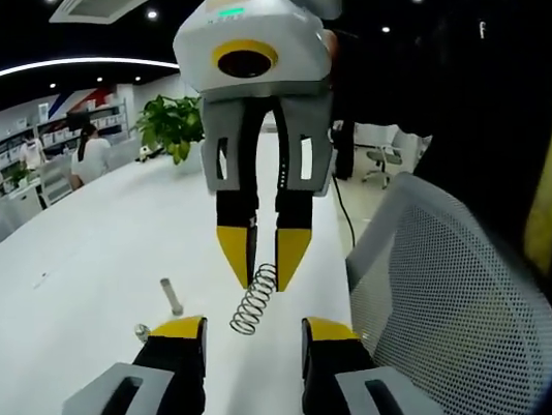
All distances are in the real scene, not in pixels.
<question>Quick check: how far is the spot at pixel (180, 372) from the spot at pixel (276, 330)? A rough figure will do. Write numbers in words.</question>
<answer>Nineteen centimetres</answer>
<question>The spot at pixel (285, 305) and the spot at pixel (158, 153): which is further from the camera?</question>
<answer>The spot at pixel (158, 153)</answer>
<question>Tell me which of the spot at pixel (200, 169) and the spot at pixel (197, 43) is more distant from the lens.</question>
<answer>The spot at pixel (200, 169)</answer>
<question>Give me the range from the camera to the spot at pixel (116, 178). A rough figure will do. Write numbers in words.</question>
<answer>Eighty-seven centimetres</answer>
<question>Please tell me the depth of the spot at pixel (276, 330) as seen from the camera. A rough figure will do. Write numbers in words.</question>
<answer>Twenty-two centimetres</answer>
<question>How far does the camera sit from the spot at pixel (180, 372)? A rough figure will do. Write numbers in words.</question>
<answer>Five centimetres</answer>
